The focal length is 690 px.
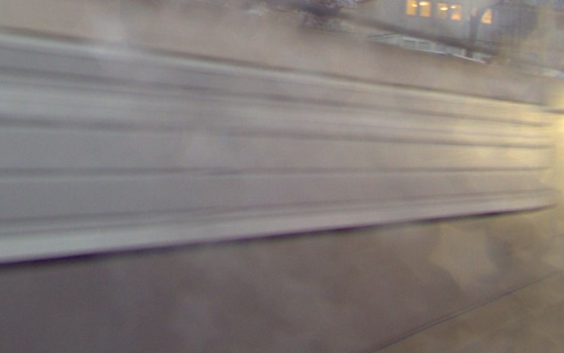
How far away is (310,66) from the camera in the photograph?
20410mm

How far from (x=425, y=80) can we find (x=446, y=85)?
2.47m

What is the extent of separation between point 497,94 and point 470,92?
1.10 meters

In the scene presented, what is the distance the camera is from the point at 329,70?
73.0 feet

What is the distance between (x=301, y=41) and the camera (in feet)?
59.6

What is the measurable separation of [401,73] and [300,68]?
19.3ft

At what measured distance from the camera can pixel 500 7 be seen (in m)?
51.3

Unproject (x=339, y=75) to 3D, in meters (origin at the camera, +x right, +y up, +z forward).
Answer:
(1.71, 3.10, 22.39)

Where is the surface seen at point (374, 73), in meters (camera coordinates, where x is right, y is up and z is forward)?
(2.82, 3.21, 22.93)

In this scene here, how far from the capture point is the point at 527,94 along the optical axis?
28.8m

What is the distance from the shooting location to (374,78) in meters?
23.0

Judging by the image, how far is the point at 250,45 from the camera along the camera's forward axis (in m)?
9.97

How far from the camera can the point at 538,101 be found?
2961 cm

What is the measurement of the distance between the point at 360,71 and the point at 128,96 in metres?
20.4

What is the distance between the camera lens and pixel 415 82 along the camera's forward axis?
2360 cm

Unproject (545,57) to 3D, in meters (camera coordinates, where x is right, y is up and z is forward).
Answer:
(2.21, 1.01, 6.48)
